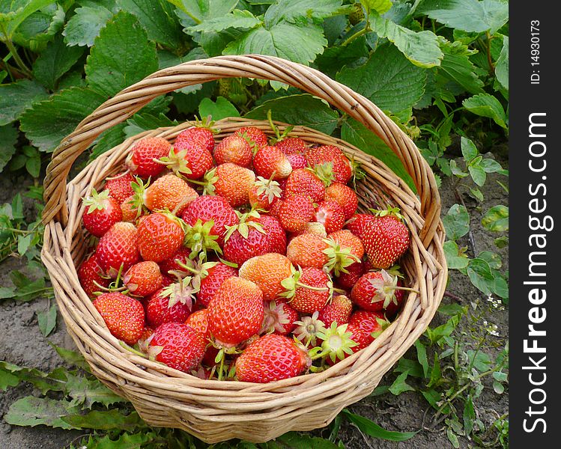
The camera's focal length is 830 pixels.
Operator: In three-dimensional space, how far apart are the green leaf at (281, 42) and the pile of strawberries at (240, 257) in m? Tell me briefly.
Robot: Looks like 0.171 m.
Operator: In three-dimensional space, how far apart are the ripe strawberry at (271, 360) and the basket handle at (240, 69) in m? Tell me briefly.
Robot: Looks like 0.171 m.
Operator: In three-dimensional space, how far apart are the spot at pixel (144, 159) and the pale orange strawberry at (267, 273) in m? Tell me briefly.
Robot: Looks like 0.123 m.
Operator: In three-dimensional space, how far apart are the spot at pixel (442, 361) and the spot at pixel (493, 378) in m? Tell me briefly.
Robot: Looks like 0.037 m.
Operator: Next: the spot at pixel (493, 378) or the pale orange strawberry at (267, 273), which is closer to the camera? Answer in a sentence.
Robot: It looks like the pale orange strawberry at (267, 273) is nearer.
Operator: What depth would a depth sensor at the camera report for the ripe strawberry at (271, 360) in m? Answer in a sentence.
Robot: It's about 0.454 m away.
